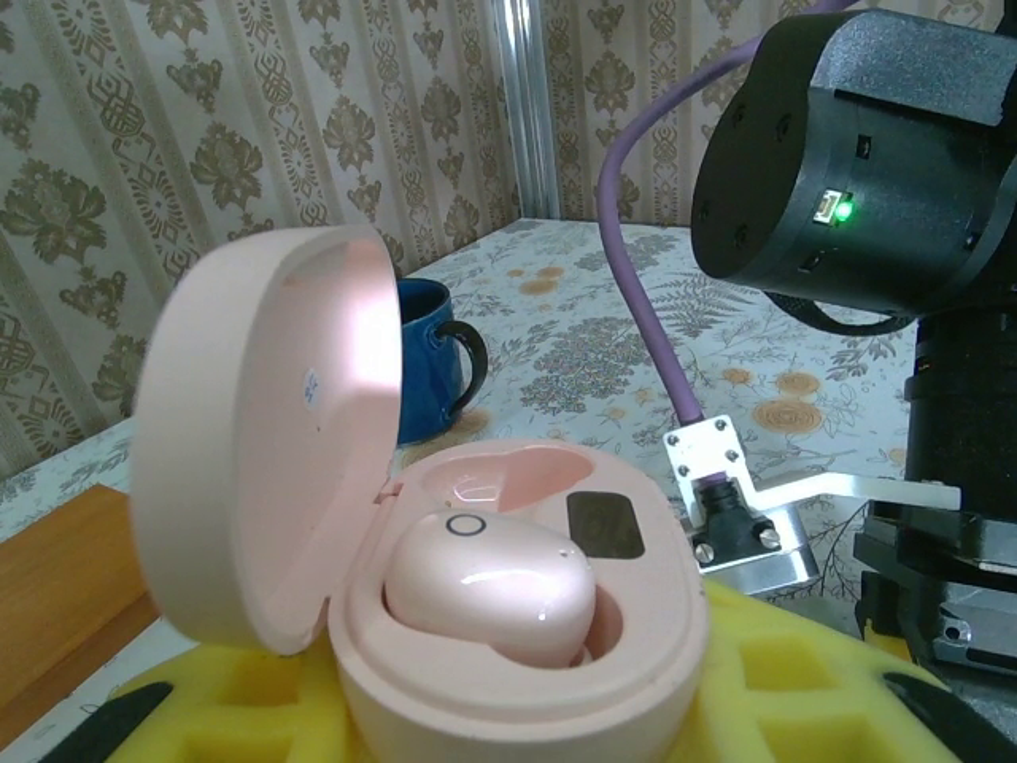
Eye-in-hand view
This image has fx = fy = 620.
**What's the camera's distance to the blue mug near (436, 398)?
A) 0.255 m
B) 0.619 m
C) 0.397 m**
C

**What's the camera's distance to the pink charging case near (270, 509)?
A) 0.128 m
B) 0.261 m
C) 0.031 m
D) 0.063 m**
D

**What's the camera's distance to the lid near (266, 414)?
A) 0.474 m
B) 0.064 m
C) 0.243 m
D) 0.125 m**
B

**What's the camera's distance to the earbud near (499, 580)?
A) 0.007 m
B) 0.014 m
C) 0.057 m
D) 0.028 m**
C

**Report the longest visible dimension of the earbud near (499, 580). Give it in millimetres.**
20 mm.

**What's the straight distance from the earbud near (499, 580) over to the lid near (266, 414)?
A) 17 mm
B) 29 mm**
B

